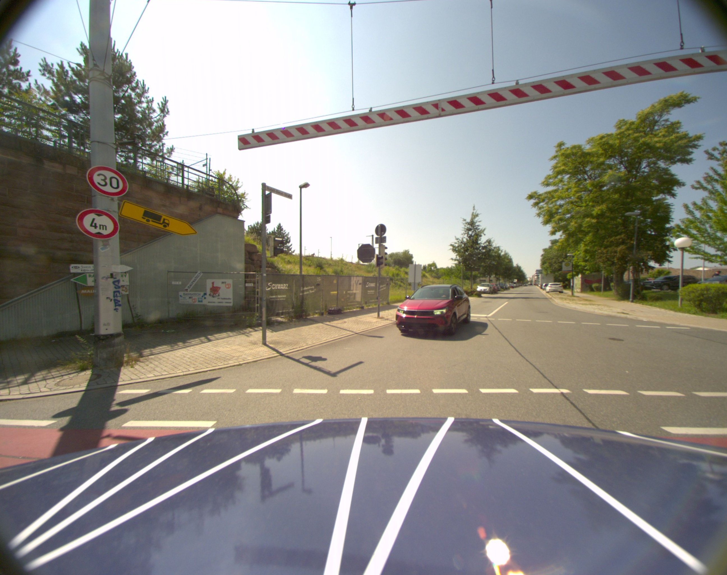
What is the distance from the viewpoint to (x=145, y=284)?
9.60 meters

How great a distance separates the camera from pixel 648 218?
17846mm

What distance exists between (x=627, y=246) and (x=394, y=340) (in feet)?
79.7

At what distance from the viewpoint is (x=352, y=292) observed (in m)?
14.5

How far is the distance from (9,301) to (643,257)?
29540 millimetres

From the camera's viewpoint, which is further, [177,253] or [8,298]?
[177,253]

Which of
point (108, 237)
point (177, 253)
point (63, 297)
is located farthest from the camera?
point (177, 253)

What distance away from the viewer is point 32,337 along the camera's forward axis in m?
7.24

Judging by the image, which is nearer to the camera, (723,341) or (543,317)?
(723,341)

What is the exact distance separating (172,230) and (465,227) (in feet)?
97.1

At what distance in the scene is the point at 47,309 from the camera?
751 centimetres

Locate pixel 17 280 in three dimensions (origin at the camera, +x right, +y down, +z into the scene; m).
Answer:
(-9.75, -0.29, 7.16)

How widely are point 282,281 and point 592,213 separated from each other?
76.5 feet

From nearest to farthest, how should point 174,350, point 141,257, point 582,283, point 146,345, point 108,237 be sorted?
point 108,237, point 174,350, point 146,345, point 141,257, point 582,283

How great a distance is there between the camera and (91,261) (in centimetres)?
832

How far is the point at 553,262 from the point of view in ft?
164

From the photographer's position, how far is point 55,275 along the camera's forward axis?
7.76 meters

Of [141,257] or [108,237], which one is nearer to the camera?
[108,237]

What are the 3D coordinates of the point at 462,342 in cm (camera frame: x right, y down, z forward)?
(291, 155, 757)

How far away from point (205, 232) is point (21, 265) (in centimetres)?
535

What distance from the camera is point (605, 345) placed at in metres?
6.94

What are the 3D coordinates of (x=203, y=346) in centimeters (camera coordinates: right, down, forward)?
(-455, 158, 718)

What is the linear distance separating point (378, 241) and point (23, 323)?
462 inches
